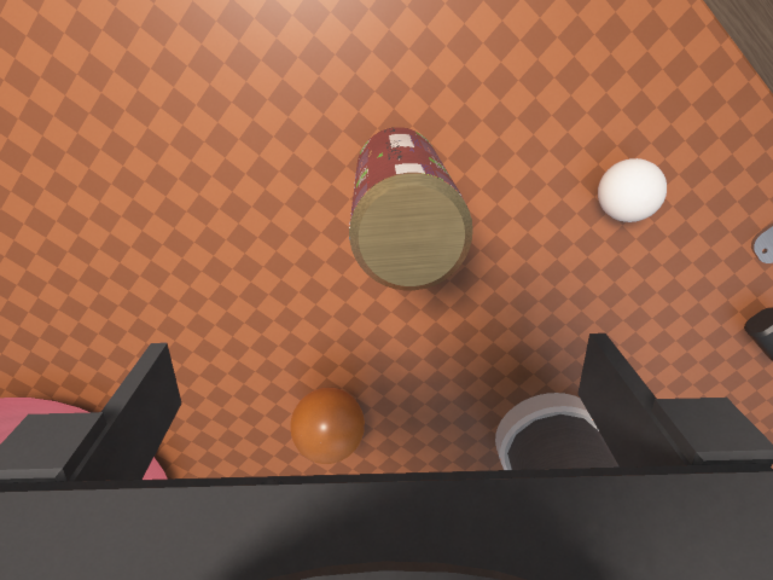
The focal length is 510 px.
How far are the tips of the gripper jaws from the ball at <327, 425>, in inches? around 10 inches
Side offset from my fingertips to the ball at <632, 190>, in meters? right by 0.15 meters
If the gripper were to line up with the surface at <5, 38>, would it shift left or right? left
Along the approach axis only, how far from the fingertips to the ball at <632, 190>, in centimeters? around 19 centimeters
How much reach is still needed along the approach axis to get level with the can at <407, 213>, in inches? around 4 inches
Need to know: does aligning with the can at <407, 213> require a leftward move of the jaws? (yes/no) no
